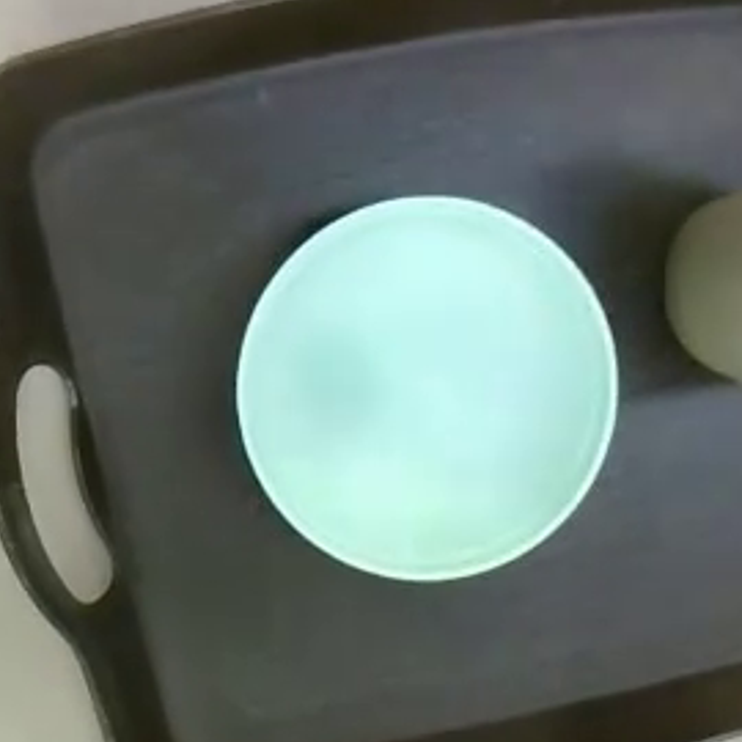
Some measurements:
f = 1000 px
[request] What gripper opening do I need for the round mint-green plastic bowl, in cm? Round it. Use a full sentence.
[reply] For the round mint-green plastic bowl, the width is 11 cm.
